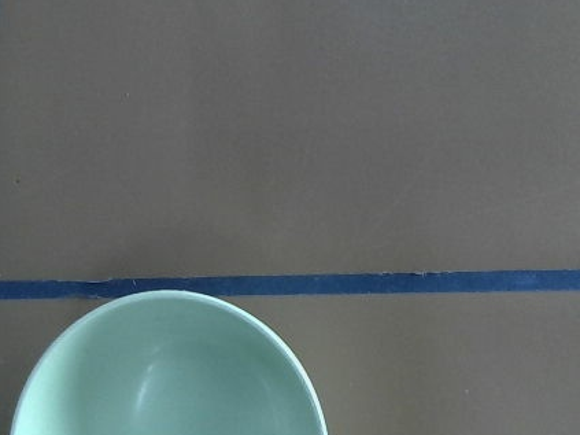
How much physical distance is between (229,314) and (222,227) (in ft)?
0.20

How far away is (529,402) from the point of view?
297 mm

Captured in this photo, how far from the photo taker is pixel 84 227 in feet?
1.12

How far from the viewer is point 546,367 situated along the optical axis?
0.30 metres

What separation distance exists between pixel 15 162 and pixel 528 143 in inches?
10.53

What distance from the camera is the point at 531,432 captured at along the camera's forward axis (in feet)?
0.97

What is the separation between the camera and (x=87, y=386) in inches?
12.08

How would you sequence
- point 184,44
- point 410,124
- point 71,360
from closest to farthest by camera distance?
point 71,360, point 410,124, point 184,44

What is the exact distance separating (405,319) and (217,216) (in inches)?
4.23

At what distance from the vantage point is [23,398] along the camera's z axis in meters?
0.28

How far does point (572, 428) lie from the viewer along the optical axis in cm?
29.3

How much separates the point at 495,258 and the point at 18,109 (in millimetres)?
263

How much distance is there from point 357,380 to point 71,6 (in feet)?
0.82

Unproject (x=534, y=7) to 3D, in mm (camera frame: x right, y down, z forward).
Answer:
(121, -104, 302)

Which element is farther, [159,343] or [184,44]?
[184,44]

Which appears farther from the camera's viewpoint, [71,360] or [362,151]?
[362,151]

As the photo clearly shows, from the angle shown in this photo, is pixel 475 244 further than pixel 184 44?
No

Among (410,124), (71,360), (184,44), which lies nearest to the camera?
(71,360)

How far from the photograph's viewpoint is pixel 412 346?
30.8 centimetres

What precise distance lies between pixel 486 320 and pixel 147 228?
0.578 feet

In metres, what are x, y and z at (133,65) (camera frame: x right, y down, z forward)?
(-0.083, -0.081, 0.339)

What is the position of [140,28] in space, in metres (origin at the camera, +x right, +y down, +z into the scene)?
(-0.080, -0.101, 0.339)

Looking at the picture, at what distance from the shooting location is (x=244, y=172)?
1.070 ft
